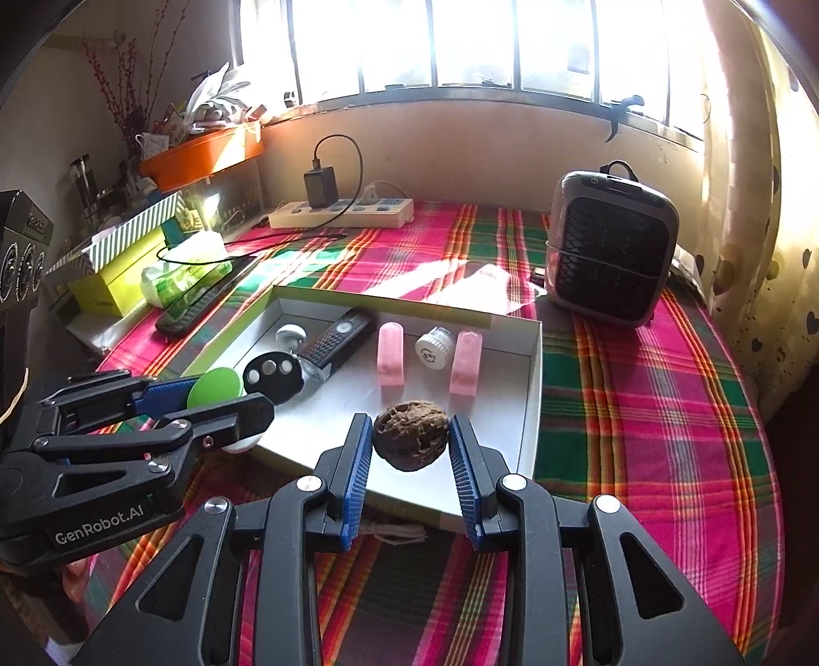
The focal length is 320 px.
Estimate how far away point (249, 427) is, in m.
0.12
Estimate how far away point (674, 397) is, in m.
0.19
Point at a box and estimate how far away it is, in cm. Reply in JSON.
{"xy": [311, 424], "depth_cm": 20.2}
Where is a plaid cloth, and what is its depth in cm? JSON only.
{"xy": [649, 417], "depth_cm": 18.0}
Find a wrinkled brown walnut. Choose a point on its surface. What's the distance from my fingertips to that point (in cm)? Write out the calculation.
Where the fingertips would meet: pixel (409, 430), depth ≈ 12.9 cm
Wrinkled brown walnut: pixel (410, 433), depth ≈ 11.2 cm
Ahead = object depth - fingertip depth = 11.2 - 12.9 = -1.7 cm
Right of the fingertips ≈ 0.0 cm
Down from the fingertips ≈ -0.4 cm
Total distance = √(ahead² + right² + down²) = √((-1.7)² + 0.0² + (-0.4)²) = 1.7 cm
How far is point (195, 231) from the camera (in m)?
0.51
